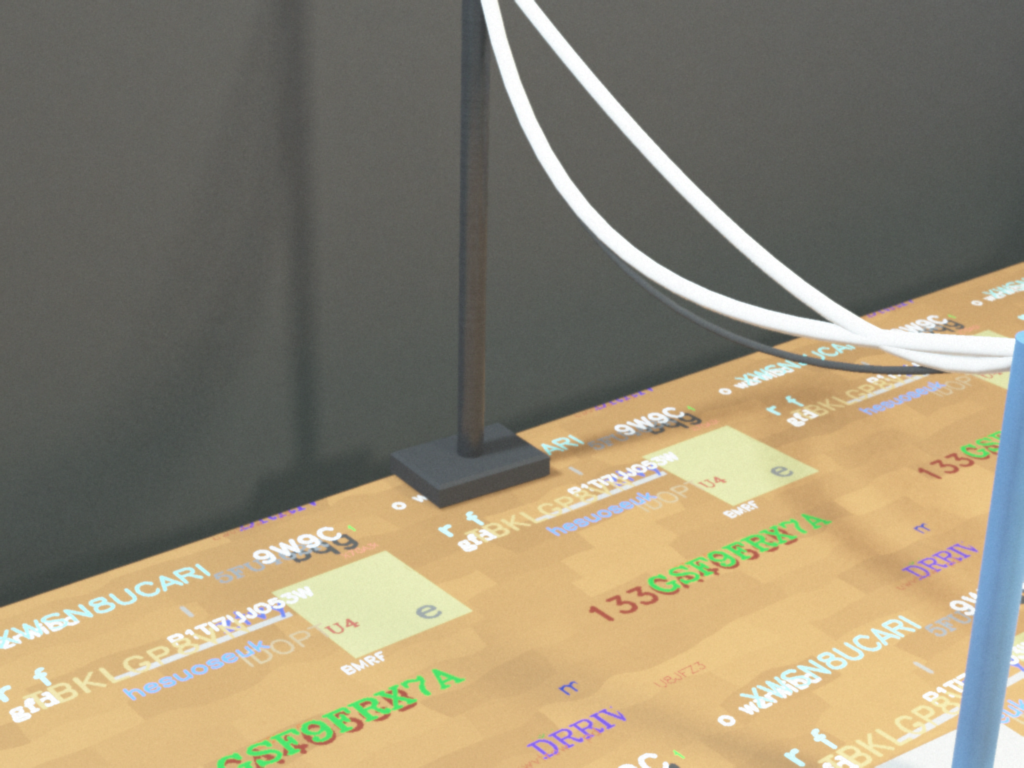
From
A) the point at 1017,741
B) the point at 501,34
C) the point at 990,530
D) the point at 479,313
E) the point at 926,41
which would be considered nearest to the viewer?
the point at 990,530

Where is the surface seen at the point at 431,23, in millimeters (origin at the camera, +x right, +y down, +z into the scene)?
(-48, -215, 1077)

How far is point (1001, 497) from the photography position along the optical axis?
2.231ft

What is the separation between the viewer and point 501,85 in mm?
1128

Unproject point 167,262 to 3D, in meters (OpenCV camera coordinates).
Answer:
(-0.194, -0.068, 1.016)

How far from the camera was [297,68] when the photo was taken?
1027 mm

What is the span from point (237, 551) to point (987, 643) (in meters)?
0.406

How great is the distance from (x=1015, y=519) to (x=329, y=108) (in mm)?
519

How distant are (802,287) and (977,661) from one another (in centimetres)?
16.8

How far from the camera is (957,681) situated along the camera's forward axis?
0.847 metres

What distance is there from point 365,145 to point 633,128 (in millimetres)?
289

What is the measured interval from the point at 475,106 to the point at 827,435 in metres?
0.312

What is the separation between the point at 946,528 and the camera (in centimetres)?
98.2

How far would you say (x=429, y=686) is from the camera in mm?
834

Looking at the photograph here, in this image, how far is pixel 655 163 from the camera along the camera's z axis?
816 mm

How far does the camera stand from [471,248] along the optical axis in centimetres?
96.1

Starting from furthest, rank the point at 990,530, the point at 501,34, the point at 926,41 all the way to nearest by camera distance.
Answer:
the point at 926,41
the point at 501,34
the point at 990,530

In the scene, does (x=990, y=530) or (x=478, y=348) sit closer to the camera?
(x=990, y=530)

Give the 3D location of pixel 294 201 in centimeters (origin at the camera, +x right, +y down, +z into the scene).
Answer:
(-12.7, -10.7, 105.7)

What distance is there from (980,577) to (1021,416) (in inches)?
2.88

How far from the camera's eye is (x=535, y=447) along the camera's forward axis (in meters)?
1.027

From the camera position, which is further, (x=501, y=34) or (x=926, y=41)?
(x=926, y=41)

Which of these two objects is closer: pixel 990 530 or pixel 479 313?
pixel 990 530
